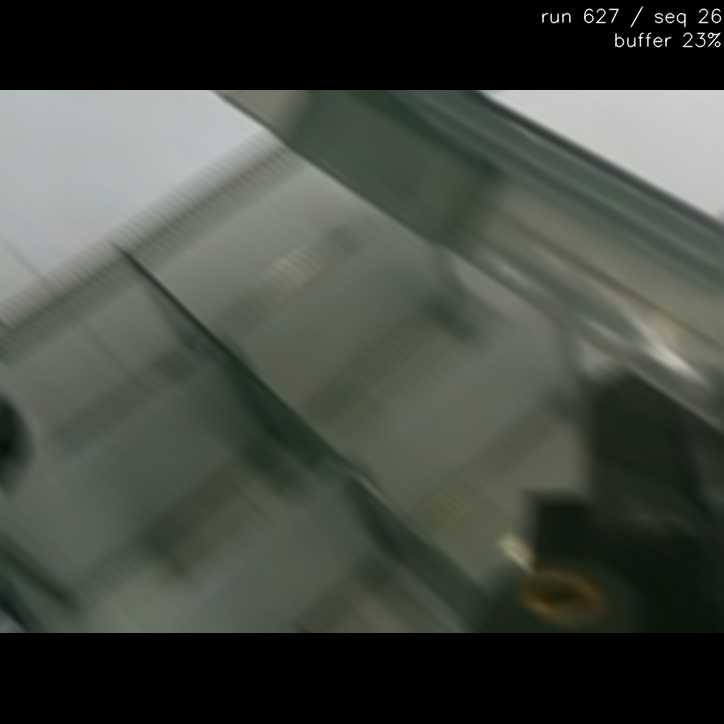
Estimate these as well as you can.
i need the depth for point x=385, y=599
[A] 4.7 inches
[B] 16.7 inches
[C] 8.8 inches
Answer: C
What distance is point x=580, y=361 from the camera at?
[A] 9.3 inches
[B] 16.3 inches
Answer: A
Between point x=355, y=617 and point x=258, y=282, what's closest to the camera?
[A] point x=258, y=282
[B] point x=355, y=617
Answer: B
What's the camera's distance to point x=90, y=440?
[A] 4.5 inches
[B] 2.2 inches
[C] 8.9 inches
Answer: C
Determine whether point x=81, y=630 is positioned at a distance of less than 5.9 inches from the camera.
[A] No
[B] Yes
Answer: A
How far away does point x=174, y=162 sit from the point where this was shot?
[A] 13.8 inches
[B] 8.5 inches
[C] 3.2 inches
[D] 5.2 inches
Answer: A
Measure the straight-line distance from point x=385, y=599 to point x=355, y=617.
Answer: 0.3 inches
